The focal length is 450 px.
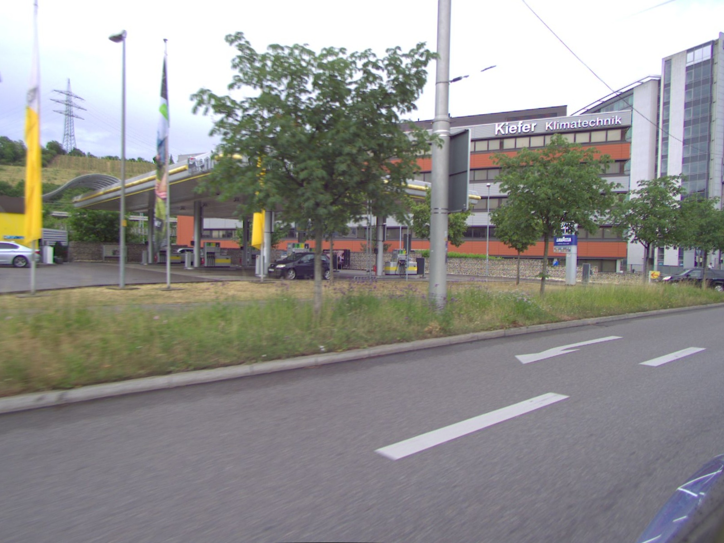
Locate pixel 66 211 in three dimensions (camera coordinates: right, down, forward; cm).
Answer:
(-2779, -544, 4045)

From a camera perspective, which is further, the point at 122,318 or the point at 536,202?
the point at 536,202

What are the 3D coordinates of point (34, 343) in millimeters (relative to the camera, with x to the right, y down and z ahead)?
(-4217, 899, 5518)

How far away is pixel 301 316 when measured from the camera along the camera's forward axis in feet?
28.3

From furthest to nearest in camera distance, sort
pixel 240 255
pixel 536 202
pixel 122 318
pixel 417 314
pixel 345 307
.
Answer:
pixel 240 255 > pixel 536 202 > pixel 417 314 > pixel 345 307 > pixel 122 318

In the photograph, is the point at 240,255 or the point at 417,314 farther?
the point at 240,255

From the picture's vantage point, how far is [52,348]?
551cm

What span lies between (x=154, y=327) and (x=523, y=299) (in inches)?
386

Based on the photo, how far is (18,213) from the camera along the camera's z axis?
27.2 meters

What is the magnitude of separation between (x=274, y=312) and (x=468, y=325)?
4587 mm

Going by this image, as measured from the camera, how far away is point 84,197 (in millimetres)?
34188

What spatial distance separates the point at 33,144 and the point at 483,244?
192 ft

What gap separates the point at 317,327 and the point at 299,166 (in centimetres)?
294

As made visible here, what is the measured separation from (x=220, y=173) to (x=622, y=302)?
589 inches

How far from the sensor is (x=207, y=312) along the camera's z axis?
852cm

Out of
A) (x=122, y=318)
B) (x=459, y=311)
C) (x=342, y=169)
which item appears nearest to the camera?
(x=122, y=318)

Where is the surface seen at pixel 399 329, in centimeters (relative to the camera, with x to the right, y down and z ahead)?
(74, 111, 904)

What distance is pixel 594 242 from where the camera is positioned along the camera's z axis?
195 ft

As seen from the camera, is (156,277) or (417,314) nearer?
(417,314)

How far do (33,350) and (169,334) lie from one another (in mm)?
1680

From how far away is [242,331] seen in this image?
7139mm

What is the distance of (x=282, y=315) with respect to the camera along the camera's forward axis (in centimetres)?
837

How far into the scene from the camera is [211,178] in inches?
377
